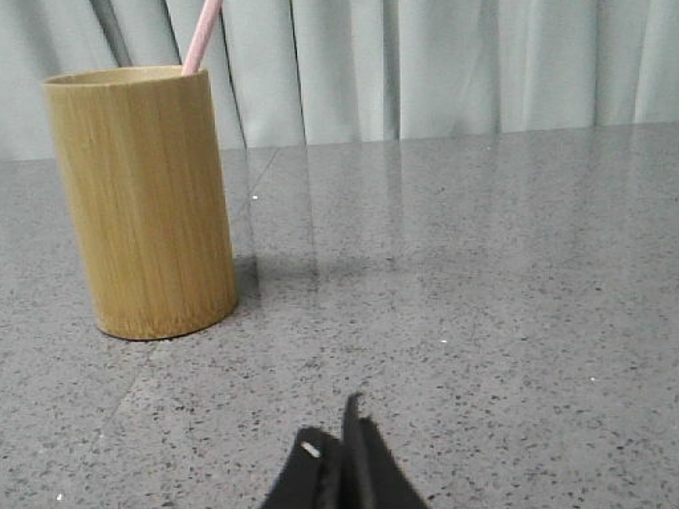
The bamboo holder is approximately 8 centimeters in width.
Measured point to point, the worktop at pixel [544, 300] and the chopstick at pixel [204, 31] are 22 centimeters apart.
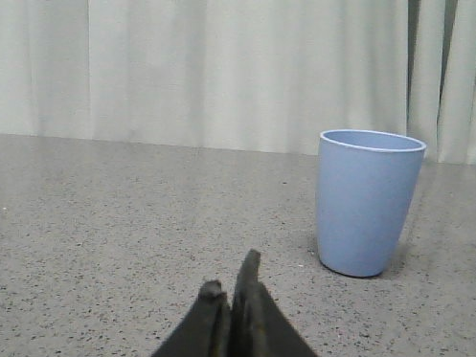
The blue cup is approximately 7 centimeters in width.
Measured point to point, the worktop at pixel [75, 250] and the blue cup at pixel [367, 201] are 23 centimeters apart.
